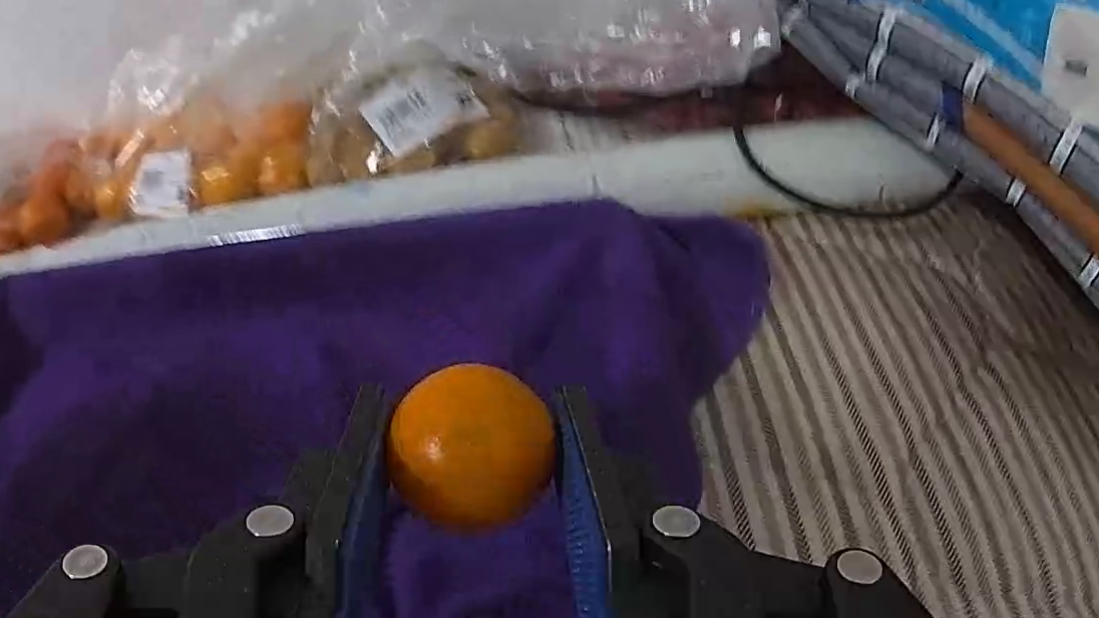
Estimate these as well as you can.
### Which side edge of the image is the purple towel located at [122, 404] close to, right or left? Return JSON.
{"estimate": "left"}

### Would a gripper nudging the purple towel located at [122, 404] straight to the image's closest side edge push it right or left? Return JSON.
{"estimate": "left"}

